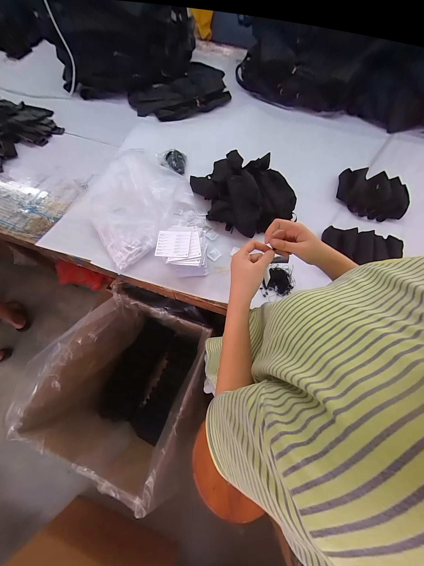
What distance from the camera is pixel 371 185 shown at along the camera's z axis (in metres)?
0.826

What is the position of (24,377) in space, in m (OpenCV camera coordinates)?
(-1.187, 0.598, 1.266)

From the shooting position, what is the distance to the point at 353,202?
2.681 feet

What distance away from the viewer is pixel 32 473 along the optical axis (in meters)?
1.194

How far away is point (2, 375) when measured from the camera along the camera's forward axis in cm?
125.7

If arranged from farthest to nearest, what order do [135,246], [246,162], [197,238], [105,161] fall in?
[246,162] > [105,161] > [135,246] > [197,238]

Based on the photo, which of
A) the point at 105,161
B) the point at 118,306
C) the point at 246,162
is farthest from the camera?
the point at 246,162

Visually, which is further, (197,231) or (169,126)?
(169,126)

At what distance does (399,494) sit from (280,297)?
0.591 metres

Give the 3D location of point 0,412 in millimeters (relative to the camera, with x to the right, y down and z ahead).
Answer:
(-1255, 766, 1184)

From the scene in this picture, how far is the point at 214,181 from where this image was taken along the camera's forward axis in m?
0.755

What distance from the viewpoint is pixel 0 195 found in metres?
0.820

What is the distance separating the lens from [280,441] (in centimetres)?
12.8

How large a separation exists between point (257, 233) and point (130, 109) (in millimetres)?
966

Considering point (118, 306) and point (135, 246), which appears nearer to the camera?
point (135, 246)

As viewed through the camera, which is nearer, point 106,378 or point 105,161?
point 105,161

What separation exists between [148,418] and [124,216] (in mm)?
1116

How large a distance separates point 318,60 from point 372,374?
1.182 meters

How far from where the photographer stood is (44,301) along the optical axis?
55.92 inches

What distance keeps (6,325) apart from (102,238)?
1.177m

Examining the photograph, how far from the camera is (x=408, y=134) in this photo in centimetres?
101.3

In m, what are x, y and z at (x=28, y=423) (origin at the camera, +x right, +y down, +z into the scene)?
(-0.627, 0.479, 0.682)

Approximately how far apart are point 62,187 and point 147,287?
0.584m
